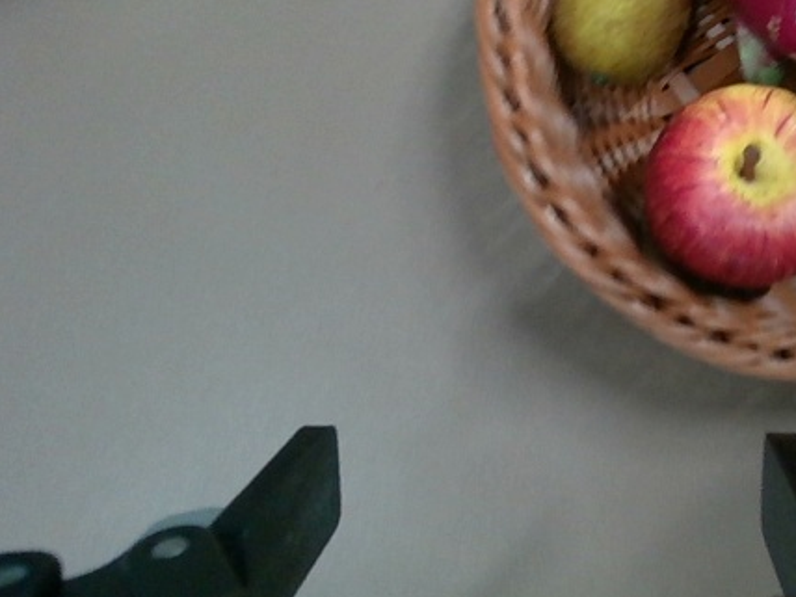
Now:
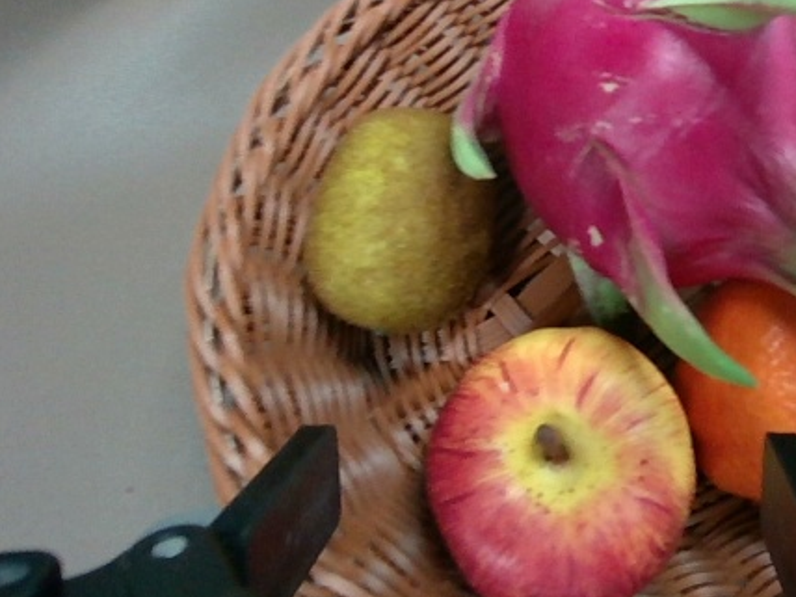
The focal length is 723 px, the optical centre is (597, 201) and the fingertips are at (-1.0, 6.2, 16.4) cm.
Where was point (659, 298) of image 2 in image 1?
out of view
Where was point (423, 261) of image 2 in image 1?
[656, 22]
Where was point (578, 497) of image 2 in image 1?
[770, 197]
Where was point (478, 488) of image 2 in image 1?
[701, 182]
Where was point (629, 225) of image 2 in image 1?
out of view
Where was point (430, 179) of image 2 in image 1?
out of view
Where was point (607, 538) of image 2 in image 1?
[791, 225]
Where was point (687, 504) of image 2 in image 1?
out of view
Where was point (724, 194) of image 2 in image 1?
out of view
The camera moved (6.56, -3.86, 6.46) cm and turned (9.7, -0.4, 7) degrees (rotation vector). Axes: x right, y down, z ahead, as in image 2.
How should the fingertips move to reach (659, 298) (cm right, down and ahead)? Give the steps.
Match in image 1: out of view, so can't triangulate
Estimated depth ≈ 16.2 cm
Right of the camera = (x − centre x) × depth / focal length = (659 − 597) × 16.2 / 723 = 1.4 cm
Down from the camera = (y − centre y) × depth / focal length = (298 − 201) × 16.2 / 723 = 2.2 cm
From the fingertips = (right, down, depth) − fingertips = (1.4, 2.2, 16.2) − (-1.0, 6.2, 16.4) = (2.4, -4.0, -0.2) cm
Would closing now pinch that exact spot? no
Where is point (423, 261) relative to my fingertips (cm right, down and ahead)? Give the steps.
Match in image 1: (656, 22)
Lens distortion: small
With the camera's turn undone = (656, 22) rotated by (-9.7, 0.4, -7) degrees = (645, 142)
Shift in x = 645 − 423 = 222 px
Pixels from centre = 645 − 597 = 48 px
Depth = (focal length × move right − pixels from centre × move ahead) / shift = (723 × 6.56 − 48 × 6.46) / 222 = (4742.88 − 310.08) / 222 = 4432.8 / 222 = 20.0 cm
Right of the camera = (x − centre x) × depth / focal length = (423 − 597) × 20.0 / 723 = -4.8 cm
Down from the camera = (y − centre y) × depth / focal length = (261 − 201) × 20.0 / 723 = 1.7 cm
From the fingertips = (right, down, depth) − fingertips = (-4.8, 1.7, 20.0) − (-1.0, 6.2, 16.4) = (-3.8, -4.5, 3.6) cm
Would closing now pinch that exact spot? no
